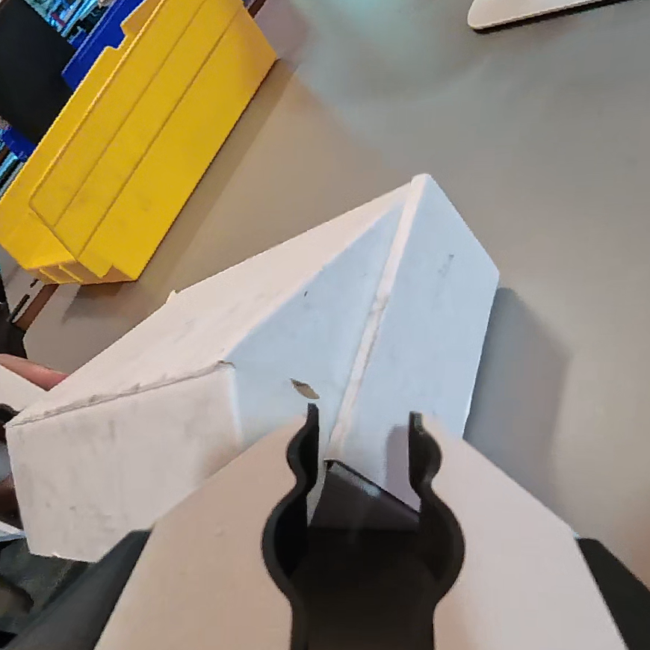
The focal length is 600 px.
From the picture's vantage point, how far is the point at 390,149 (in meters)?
0.375

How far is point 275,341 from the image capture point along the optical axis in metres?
0.152

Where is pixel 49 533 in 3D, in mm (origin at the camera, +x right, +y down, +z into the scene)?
(-96, 75, 208)

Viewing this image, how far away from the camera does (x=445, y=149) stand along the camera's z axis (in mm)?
331

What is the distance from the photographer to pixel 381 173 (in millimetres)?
365

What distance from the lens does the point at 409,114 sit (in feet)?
1.261

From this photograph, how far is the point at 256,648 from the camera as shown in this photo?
2.68 inches

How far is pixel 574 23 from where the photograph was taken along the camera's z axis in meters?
0.315

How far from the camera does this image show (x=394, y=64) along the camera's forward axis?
17.58 inches

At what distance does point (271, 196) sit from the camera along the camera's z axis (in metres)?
0.466
